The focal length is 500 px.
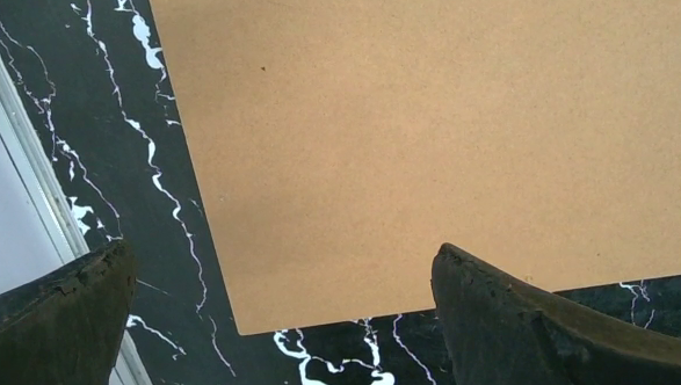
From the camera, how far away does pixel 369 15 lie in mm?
258

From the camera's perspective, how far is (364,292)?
0.325 meters

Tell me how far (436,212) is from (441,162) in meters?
0.031

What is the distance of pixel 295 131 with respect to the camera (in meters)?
0.279

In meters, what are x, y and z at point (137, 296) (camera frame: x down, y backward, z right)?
(0.068, -0.316, -0.133)

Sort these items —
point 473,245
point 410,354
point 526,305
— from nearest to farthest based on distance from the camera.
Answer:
point 526,305 → point 473,245 → point 410,354

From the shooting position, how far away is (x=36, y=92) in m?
0.258

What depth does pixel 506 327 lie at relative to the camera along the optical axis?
103 mm

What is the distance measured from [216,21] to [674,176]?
0.904 ft

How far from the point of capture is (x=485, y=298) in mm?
114

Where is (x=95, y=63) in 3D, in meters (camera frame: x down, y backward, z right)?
(-0.070, -0.256, -0.131)

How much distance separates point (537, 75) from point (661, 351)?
0.232 metres

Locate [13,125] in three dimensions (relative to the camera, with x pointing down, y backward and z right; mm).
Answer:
(-39, -273, -191)

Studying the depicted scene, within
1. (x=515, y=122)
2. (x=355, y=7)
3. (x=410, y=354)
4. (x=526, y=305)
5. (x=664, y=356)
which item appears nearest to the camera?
(x=664, y=356)

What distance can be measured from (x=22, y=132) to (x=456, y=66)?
0.807ft

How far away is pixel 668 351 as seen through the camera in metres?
0.072

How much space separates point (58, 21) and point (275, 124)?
126 millimetres

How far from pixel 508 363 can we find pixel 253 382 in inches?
11.25

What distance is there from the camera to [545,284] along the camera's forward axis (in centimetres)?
33.4

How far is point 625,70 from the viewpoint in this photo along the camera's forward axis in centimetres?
28.2

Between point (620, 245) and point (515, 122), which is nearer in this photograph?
point (515, 122)

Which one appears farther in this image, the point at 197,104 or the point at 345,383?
the point at 345,383

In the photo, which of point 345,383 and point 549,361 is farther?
point 345,383
